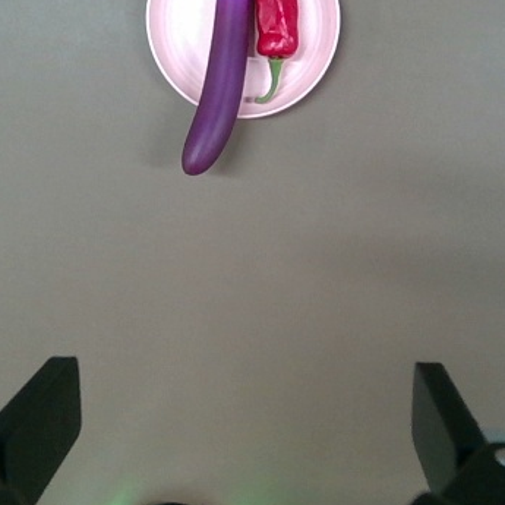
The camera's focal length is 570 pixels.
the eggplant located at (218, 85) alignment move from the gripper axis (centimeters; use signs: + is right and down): [-5.3, -12.0]
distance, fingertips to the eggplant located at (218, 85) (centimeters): 42.4
